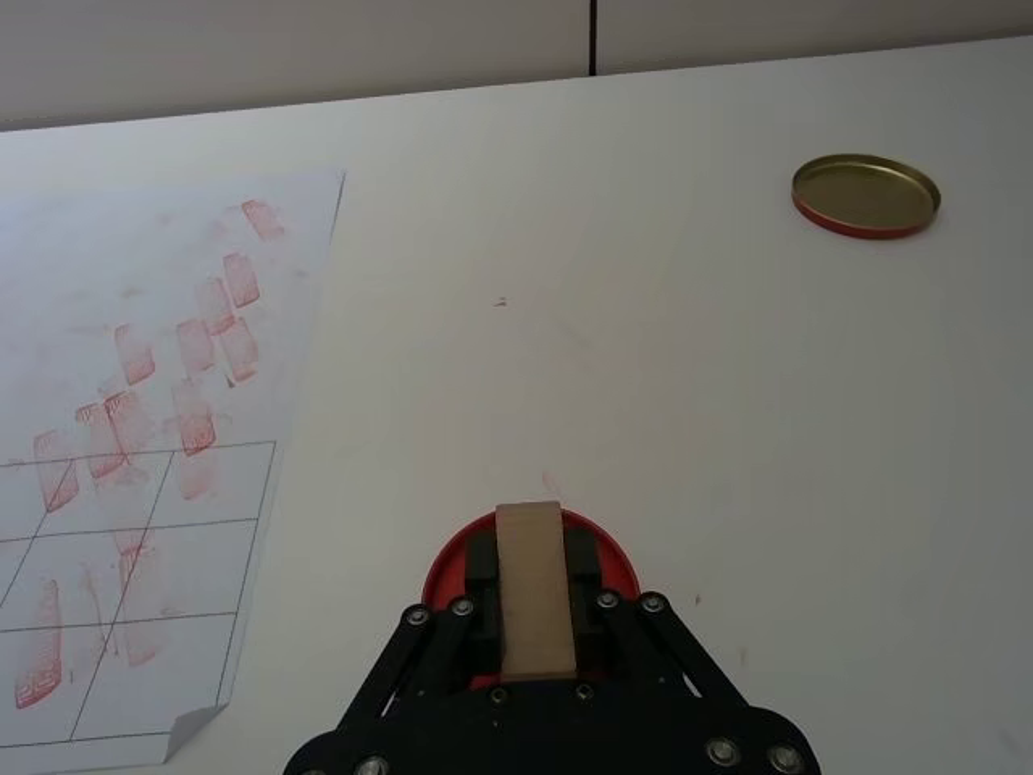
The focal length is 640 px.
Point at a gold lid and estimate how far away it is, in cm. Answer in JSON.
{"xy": [867, 194], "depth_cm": 30.7}
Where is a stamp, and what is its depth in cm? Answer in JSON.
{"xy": [533, 596], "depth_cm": 15.4}
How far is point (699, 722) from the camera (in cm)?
10.3
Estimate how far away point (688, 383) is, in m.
0.252
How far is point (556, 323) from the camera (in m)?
0.274
